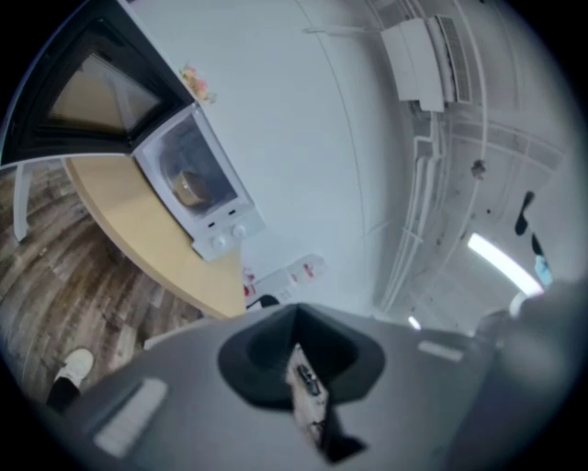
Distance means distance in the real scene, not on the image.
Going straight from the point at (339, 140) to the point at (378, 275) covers 3.30 m.
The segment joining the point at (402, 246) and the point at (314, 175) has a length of 1.99 m.
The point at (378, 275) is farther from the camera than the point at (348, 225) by 1.39 m.
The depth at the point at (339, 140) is 1.16 m.
